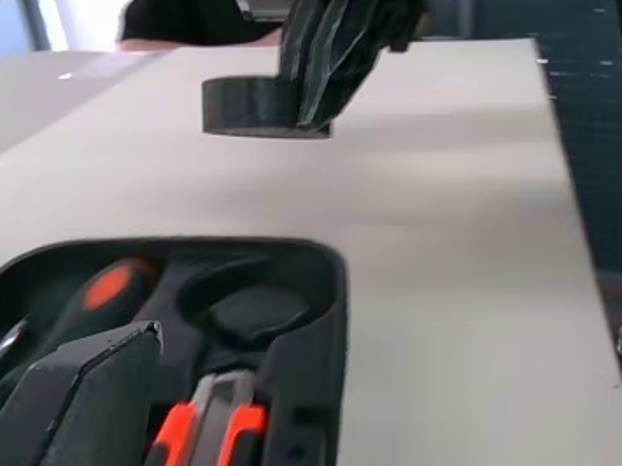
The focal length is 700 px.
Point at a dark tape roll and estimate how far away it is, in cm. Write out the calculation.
Position in the image: (246, 107)
Opposite edges: (266, 77), (266, 137)
Size in pixels = 137 - 77 = 60 px
True size: about 2.5 cm
Depth = focal length * true size / size in pixels = 700 * 2.5 / 60 = 29.2 cm
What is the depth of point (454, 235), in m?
0.327
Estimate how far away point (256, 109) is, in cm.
28.1
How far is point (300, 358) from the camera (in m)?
0.218
